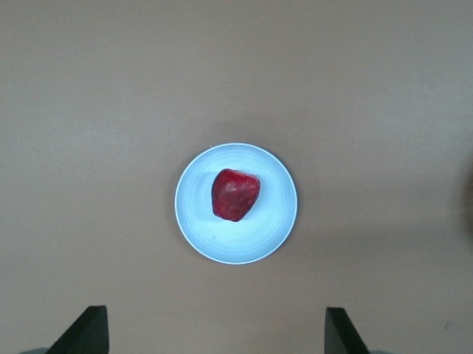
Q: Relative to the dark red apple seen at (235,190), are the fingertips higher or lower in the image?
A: lower
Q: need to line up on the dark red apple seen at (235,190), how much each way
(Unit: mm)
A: right by 3; up by 28
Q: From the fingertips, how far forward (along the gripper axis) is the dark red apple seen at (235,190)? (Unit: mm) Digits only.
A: 390
